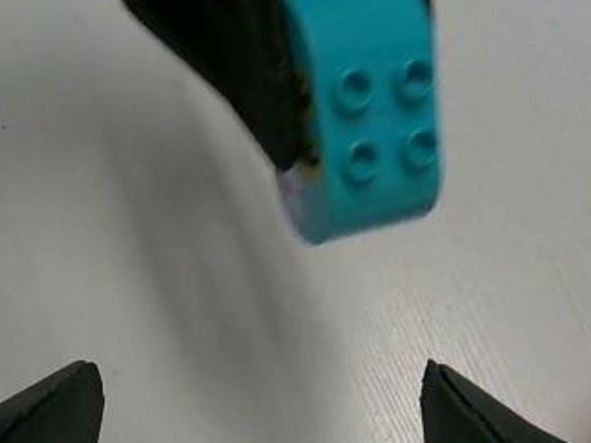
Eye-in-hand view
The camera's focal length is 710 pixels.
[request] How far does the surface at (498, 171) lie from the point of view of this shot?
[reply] 42.6 cm.
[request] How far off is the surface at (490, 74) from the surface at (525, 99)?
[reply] 2.8 cm.
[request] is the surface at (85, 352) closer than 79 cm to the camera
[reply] Yes.
